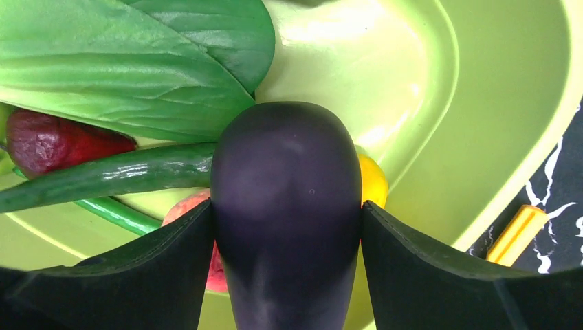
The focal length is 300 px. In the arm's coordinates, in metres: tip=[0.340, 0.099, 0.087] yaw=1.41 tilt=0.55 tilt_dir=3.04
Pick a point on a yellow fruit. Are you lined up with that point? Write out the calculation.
Yellow fruit: pixel (373, 180)
Going straight down, the gripper lands at: (288, 206)
Gap right in the image ≈ 0.050 m
Gap up in the image ≈ 0.002 m
Image right, in the arm's axes = (cos(yaw), sin(yaw)) = (cos(1.41), sin(1.41)) = (0.160, 0.987)
Image up, in the arm's axes = (-sin(yaw), cos(yaw)) = (-0.987, 0.160)
Move = gap right * image right + gap up * image up = 0.050 * (0.160, 0.987) + 0.002 * (-0.987, 0.160) = (0.006, 0.050) m
Target = tip + move = (0.340, 0.099) + (0.006, 0.050) = (0.346, 0.149) m
Distance to move = sqrt(0.006^2 + 0.050^2) = 0.050 m
Lined up (within 0.02 m)? 0.050 >= 0.02, so no
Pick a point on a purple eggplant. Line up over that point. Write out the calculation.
Purple eggplant: pixel (285, 172)
Going straight down, the gripper lands at: (288, 206)
Gap right in the image ≈ 0.000 m
Gap up in the image ≈ 0.029 m
Image right, in the arm's axes = (cos(yaw), sin(yaw)) = (cos(1.41), sin(1.41)) = (0.160, 0.987)
Image up, in the arm's axes = (-sin(yaw), cos(yaw)) = (-0.987, 0.160)
Move = gap right * image right + gap up * image up = 0.000 * (0.160, 0.987) + 0.029 * (-0.987, 0.160) = (-0.029, 0.005) m
Target = tip + move = (0.340, 0.099) + (-0.029, 0.005) = (0.311, 0.104) m
Distance to move = sqrt((-0.029)^2 + 0.005^2) = 0.029 m
Lined up already (within 0.02 m)? 0.029 >= 0.02, so no
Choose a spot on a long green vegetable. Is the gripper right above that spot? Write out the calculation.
Long green vegetable: pixel (117, 175)
Going straight down, the gripper lands at: (288, 206)
Gap right in the image ≈ -0.101 m
Gap up in the image ≈ 0.006 m
Image right, in the arm's axes = (cos(yaw), sin(yaw)) = (cos(1.41), sin(1.41)) = (0.160, 0.987)
Image up, in the arm's axes = (-sin(yaw), cos(yaw)) = (-0.987, 0.160)
Move = gap right * image right + gap up * image up = -0.101 * (0.160, 0.987) + 0.006 * (-0.987, 0.160) = (-0.022, -0.099) m
Target = tip + move = (0.340, 0.099) + (-0.022, -0.099) = (0.318, 0.000) m
Distance to move = sqrt((-0.022)^2 + (-0.099)^2) = 0.101 m
Lined up (within 0.02 m)? 0.101 >= 0.02, so no
